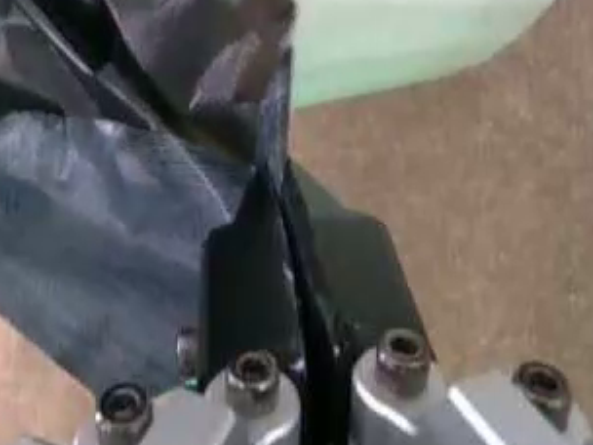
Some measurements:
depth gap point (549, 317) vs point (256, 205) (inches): 13.1
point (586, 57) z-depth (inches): 19.3
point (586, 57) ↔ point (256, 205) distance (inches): 17.2
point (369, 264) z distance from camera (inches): 4.3
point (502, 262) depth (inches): 18.9
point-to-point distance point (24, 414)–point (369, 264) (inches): 26.6
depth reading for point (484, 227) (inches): 19.4
